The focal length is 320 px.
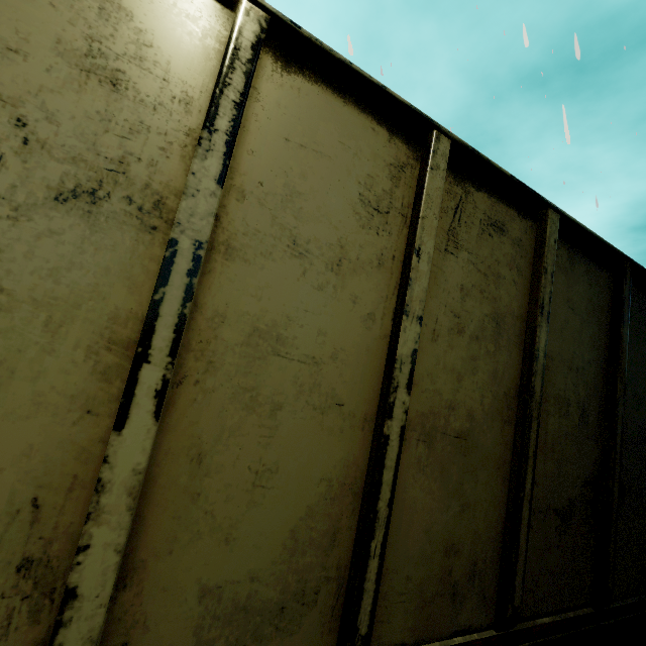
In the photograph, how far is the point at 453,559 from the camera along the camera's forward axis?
189 cm

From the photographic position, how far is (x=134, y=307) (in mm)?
1234

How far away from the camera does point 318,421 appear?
155 centimetres

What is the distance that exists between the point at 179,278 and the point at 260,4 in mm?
1281

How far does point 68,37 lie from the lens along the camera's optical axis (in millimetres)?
1184

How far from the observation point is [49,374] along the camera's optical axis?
43.8 inches

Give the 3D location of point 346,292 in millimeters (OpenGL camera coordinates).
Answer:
(122, 158, -1655)

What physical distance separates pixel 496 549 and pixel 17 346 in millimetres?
2694

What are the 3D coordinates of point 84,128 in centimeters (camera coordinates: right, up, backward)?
(-88, 72, -119)

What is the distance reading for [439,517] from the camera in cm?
185

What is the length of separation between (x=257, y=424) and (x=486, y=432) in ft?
4.90

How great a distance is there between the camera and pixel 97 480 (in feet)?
3.58

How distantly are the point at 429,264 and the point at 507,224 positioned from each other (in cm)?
91

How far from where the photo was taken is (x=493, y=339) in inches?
84.1

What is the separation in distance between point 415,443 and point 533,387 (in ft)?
3.29

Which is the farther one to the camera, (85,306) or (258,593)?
(258,593)

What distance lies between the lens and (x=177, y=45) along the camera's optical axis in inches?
53.2

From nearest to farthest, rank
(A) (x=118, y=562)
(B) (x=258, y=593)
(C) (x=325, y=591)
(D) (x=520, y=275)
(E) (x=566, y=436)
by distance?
(A) (x=118, y=562), (B) (x=258, y=593), (C) (x=325, y=591), (D) (x=520, y=275), (E) (x=566, y=436)

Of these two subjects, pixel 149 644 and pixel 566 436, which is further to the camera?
pixel 566 436

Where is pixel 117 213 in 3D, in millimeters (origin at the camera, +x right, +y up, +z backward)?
(-779, 415, -1225)

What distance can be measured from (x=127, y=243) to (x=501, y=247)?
221 centimetres

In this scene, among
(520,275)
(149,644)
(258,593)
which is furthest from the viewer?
(520,275)
